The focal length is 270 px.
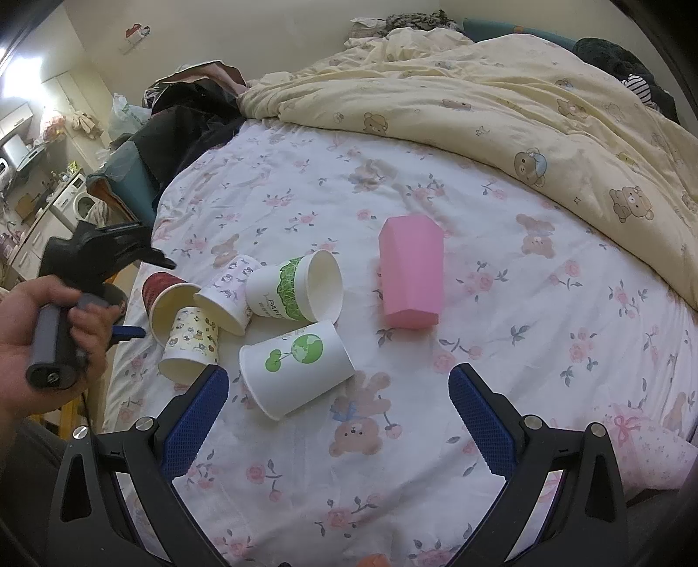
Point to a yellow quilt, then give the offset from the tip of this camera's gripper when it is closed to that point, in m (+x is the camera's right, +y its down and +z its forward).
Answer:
[524,105], offset (0.336, -0.371, 0.179)

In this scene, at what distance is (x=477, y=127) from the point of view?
0.937ft

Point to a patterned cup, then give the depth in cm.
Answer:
(227, 297), 24.8 cm

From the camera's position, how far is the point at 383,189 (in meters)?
0.359

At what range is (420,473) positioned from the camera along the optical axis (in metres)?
0.154

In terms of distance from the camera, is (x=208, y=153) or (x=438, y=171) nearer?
(x=438, y=171)

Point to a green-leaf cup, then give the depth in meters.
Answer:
[297, 286], 0.223 meters

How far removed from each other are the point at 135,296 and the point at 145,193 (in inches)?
12.14

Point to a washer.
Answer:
(83,203)

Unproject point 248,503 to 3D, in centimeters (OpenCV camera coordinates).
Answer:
(-7.9, 19.0, 17.3)

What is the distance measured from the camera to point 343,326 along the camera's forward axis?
0.848 feet

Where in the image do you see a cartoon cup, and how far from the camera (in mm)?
(190, 349), 222 mm

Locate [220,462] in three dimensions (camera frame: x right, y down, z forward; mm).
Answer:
(-114, 167, 203)

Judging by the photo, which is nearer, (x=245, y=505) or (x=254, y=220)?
(x=245, y=505)

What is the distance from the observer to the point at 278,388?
0.611 feet

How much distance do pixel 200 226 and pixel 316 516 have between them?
0.458 meters

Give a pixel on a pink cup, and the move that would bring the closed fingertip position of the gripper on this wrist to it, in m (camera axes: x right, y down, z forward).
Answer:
(410, 279), offset (0.059, -0.045, 0.086)

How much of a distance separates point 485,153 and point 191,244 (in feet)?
1.555

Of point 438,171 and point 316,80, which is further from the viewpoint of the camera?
point 316,80

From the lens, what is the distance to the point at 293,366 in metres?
0.190

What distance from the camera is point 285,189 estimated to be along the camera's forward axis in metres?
0.427

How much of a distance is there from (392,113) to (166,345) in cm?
46.8

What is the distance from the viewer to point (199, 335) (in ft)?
0.787
